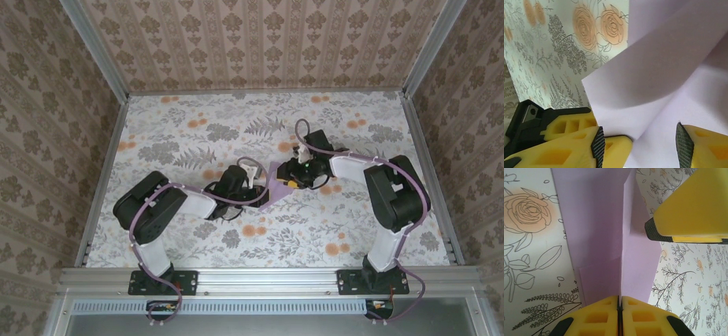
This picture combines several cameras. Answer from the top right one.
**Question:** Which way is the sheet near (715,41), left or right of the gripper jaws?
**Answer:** Right!

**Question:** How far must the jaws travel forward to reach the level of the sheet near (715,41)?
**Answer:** 13 millimetres more.

